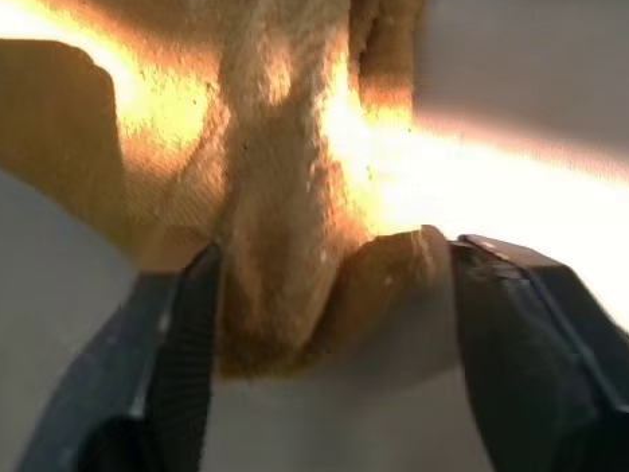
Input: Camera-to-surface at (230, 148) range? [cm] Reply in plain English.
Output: 10.7 centimeters from the camera.
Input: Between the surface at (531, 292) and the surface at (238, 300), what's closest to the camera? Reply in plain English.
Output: The surface at (531, 292).
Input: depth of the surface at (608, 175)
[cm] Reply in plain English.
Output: Depth: 10.0 centimeters.
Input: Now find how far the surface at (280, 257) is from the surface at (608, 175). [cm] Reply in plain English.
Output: Around 6.3 centimeters.
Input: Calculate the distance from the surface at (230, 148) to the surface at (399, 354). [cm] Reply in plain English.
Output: About 5.2 centimeters.
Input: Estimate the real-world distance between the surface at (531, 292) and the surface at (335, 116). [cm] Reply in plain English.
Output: I get 4.5 centimeters.
